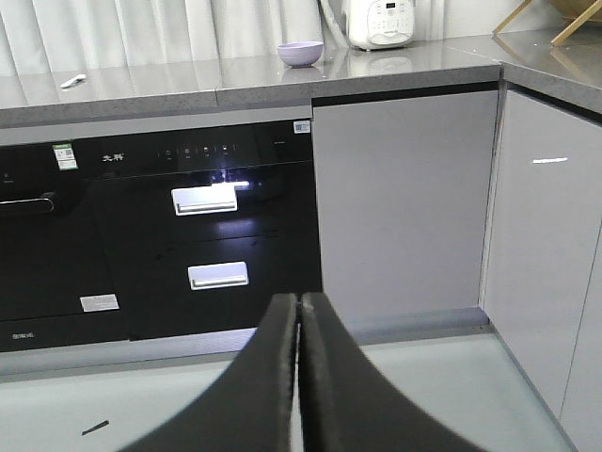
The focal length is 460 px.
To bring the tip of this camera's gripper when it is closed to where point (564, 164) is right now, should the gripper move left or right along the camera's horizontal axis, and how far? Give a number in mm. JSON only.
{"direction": "right", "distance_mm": 515}

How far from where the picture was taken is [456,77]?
113.3 cm

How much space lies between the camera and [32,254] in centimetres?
128.6

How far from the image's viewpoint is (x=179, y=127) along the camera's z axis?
116.2 cm

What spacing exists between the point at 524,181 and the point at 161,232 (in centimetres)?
92.1

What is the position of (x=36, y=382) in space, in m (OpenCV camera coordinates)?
(-0.809, 0.523, 1.463)

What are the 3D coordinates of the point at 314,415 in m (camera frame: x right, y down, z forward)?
(0.002, 0.034, 0.079)

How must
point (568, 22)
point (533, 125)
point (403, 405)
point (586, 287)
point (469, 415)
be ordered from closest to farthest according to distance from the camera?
point (403, 405) → point (586, 287) → point (533, 125) → point (469, 415) → point (568, 22)

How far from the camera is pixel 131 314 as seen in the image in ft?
4.589

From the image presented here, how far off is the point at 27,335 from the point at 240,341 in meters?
0.620

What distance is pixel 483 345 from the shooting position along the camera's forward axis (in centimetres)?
144.7

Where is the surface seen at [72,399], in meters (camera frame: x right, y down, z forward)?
(-0.659, 0.544, 1.384)

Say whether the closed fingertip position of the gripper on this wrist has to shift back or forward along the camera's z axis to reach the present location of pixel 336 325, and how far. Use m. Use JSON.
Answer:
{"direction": "back", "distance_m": 0.020}

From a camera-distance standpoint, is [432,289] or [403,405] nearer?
[403,405]

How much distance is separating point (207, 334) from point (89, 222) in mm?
483

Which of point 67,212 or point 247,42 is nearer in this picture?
point 67,212

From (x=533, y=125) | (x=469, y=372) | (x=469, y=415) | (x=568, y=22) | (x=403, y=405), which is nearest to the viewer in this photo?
(x=403, y=405)

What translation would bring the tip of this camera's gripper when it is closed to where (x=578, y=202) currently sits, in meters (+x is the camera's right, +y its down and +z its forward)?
(0.524, -0.048, 0.777)

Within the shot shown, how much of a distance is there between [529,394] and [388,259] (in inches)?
19.71

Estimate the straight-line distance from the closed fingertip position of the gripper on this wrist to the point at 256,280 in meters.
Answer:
1.267

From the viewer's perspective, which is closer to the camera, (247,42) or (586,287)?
(586,287)

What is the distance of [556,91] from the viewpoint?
92.1cm

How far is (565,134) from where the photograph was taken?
91.6 centimetres

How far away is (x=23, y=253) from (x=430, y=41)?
4.681ft

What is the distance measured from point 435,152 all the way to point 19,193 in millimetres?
1069

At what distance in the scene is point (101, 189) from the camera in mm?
1223

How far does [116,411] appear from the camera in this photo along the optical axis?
1.330m
